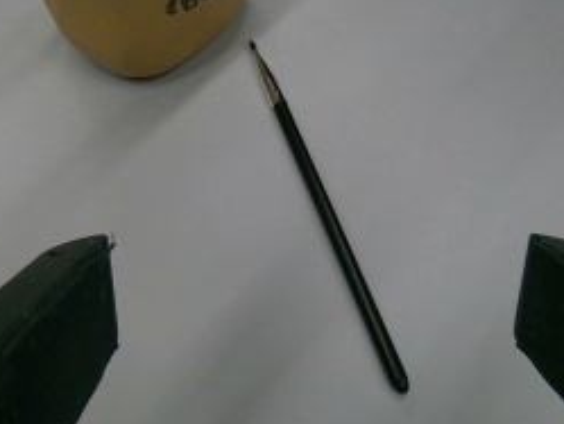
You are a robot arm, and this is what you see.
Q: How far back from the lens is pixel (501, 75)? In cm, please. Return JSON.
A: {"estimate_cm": 20.9}
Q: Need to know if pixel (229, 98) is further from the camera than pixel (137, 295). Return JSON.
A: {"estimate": true}
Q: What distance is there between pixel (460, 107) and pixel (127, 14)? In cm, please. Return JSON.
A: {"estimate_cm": 13.2}
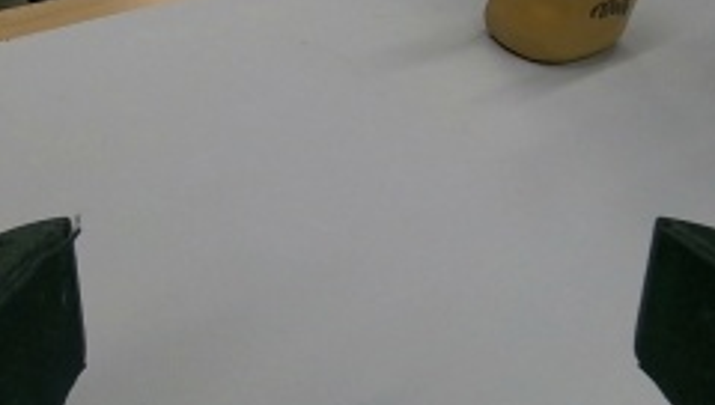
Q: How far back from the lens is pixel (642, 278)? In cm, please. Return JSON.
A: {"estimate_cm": 25.9}
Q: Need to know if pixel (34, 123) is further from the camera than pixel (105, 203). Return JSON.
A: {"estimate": true}
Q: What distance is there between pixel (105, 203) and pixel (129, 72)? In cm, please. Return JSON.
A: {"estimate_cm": 11.5}
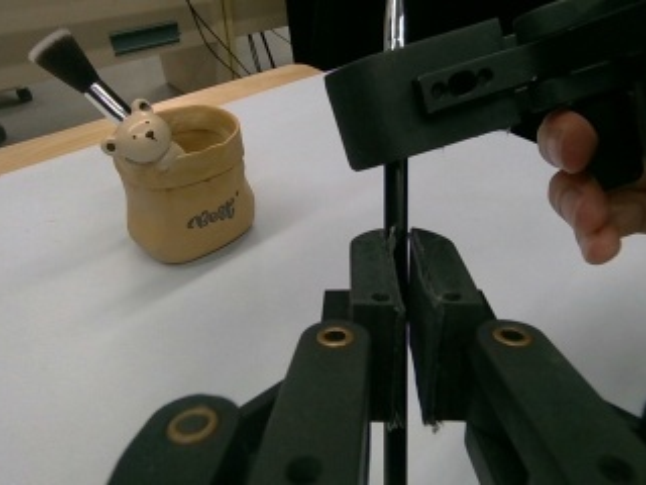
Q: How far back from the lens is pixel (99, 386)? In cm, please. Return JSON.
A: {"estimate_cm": 23.3}
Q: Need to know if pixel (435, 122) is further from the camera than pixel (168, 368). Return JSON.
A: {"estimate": false}
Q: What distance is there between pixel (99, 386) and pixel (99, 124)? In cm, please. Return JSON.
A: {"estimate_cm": 35.9}
